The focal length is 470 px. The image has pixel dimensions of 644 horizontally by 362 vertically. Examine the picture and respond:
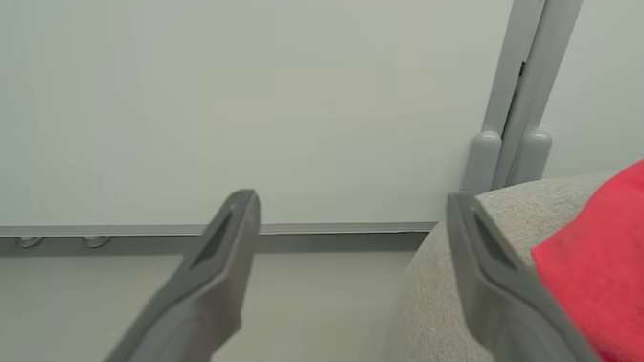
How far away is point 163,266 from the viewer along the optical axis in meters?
0.71

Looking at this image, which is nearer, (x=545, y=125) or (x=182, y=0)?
(x=182, y=0)

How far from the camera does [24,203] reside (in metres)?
0.64

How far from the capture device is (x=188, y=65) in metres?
0.53

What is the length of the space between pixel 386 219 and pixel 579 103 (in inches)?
11.72

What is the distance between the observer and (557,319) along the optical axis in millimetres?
73

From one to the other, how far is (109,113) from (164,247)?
0.26m

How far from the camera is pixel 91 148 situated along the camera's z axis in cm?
59.1

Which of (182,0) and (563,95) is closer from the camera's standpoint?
(182,0)

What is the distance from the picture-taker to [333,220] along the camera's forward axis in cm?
68.0

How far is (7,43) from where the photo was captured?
507 millimetres

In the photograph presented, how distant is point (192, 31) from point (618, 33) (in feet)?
1.61

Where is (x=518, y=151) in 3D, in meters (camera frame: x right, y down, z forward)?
(0.263, -0.039, 0.616)

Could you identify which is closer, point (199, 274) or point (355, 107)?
point (199, 274)

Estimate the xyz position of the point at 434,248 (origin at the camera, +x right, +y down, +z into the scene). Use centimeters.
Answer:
(8.5, 5.1, 35.2)

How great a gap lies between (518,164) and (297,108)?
0.30m

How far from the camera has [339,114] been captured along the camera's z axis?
579 mm

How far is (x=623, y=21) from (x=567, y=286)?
452 mm

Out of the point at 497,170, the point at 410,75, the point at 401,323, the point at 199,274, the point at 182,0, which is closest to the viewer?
the point at 199,274

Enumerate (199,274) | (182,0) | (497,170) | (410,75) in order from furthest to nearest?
1. (497,170)
2. (410,75)
3. (182,0)
4. (199,274)

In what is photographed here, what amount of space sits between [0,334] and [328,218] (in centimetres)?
45.2

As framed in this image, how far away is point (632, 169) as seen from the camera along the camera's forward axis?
26.3 centimetres

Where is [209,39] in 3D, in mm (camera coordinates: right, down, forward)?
(-123, -156, 516)
